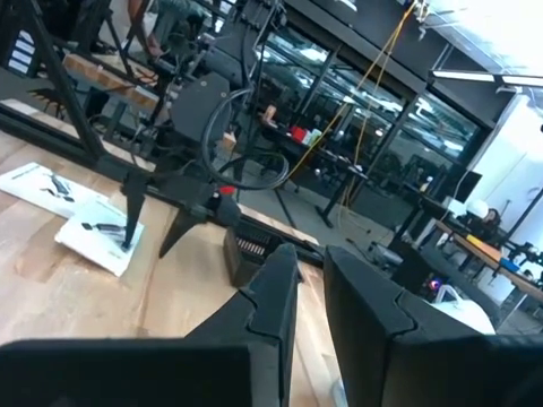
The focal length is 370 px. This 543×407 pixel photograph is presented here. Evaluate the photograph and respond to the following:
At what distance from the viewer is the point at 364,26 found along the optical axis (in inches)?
165.35

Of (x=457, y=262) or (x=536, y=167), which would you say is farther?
(x=536, y=167)

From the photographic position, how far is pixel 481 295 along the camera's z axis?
123.02 inches

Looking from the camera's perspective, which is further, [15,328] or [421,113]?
[421,113]

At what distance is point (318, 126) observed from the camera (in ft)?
14.642

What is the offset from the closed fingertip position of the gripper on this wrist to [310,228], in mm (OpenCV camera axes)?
(385, 240, 3643)

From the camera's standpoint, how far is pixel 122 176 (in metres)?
0.675

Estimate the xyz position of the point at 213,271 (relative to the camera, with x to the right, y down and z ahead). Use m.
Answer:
(-0.088, 0.104, 0.567)

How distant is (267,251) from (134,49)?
1.636 meters

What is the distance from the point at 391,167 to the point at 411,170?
262 millimetres

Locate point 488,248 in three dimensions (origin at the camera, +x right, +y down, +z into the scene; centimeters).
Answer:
(199.3, 41.1, 331.8)

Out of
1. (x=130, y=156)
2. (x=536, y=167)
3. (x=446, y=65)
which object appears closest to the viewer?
(x=130, y=156)

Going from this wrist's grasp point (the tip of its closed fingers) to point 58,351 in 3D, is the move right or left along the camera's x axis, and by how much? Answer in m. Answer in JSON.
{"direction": "left", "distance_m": 0.034}

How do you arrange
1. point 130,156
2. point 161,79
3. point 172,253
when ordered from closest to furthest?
point 172,253 → point 130,156 → point 161,79

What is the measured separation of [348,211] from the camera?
4.735 m

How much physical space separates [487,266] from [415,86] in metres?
2.389

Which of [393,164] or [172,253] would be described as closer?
[172,253]

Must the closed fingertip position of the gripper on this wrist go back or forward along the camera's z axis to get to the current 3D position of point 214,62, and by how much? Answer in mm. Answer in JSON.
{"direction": "forward", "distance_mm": 295}

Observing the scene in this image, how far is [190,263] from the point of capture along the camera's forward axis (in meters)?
0.555

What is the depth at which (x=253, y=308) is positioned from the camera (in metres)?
0.068

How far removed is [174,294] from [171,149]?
0.180 meters

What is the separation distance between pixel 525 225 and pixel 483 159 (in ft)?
3.542

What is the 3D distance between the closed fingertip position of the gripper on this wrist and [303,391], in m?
0.378

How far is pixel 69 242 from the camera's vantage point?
1.390 ft

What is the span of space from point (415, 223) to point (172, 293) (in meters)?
3.975

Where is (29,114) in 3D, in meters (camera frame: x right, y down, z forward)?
(-0.455, -0.168, 0.705)

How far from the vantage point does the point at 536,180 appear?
4.037 metres
